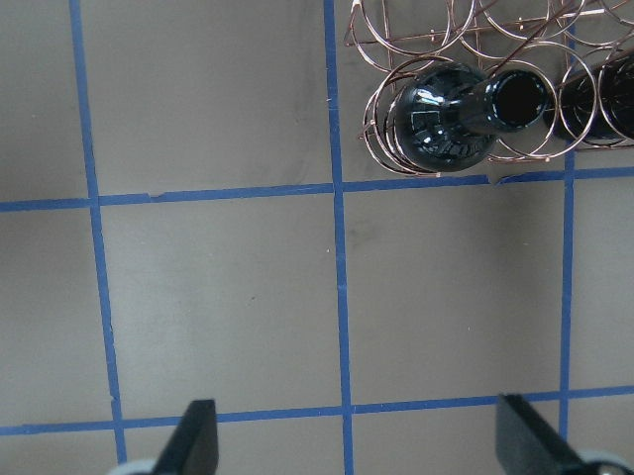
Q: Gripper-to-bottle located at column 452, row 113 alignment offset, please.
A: right by 6.7 cm and up by 12.2 cm
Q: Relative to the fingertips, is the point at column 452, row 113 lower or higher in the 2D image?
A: higher
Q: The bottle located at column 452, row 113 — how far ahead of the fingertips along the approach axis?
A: about 12.4 cm
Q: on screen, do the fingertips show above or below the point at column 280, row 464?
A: above
